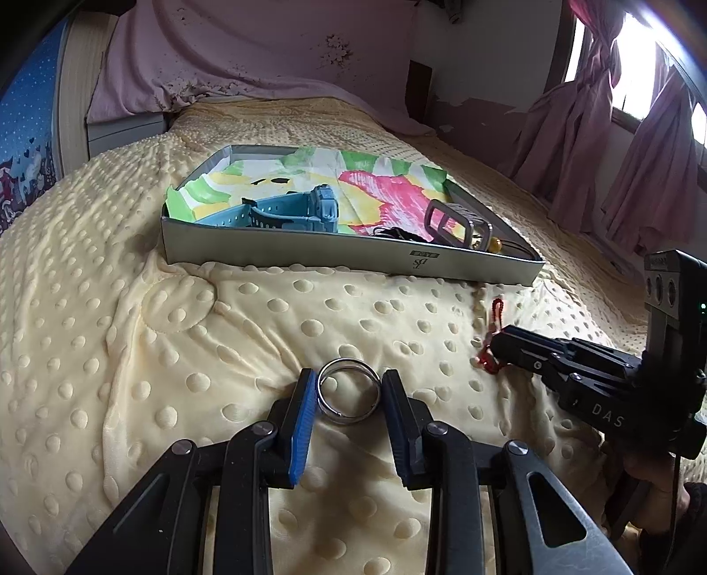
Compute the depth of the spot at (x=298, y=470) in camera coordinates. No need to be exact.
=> approximately 7 cm
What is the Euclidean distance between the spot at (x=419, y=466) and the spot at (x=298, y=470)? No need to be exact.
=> approximately 4 cm
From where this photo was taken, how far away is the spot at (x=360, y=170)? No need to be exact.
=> approximately 36 cm
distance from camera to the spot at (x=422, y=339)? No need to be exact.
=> approximately 16 cm
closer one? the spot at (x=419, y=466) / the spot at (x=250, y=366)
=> the spot at (x=419, y=466)
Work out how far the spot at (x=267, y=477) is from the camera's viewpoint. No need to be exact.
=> approximately 7 cm
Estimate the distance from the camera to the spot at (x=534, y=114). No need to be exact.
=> approximately 70 cm
